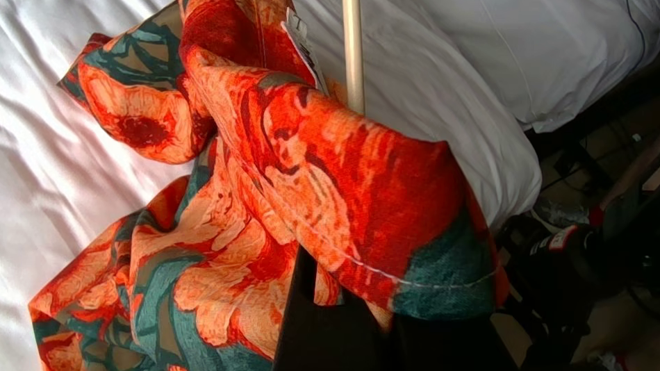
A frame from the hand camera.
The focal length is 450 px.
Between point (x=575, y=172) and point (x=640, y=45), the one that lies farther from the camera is point (x=575, y=172).
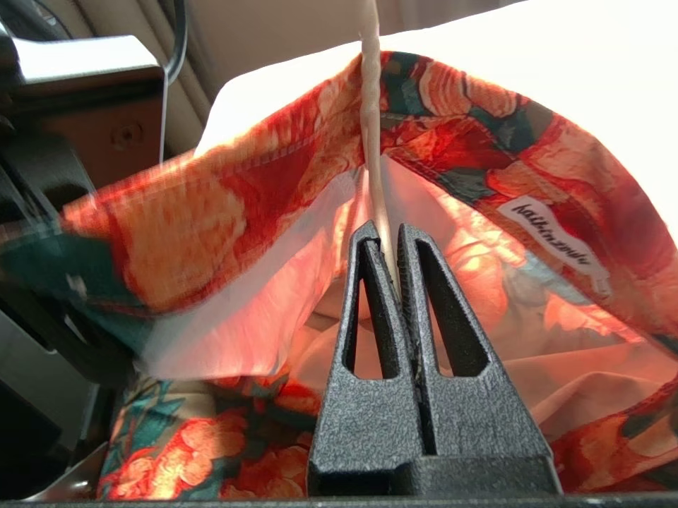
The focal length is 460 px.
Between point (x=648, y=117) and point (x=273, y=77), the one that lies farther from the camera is point (x=273, y=77).
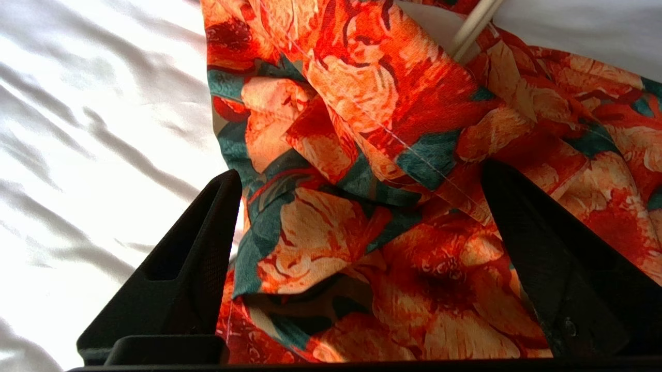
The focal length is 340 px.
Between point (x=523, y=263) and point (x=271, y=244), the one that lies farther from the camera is point (x=271, y=244).
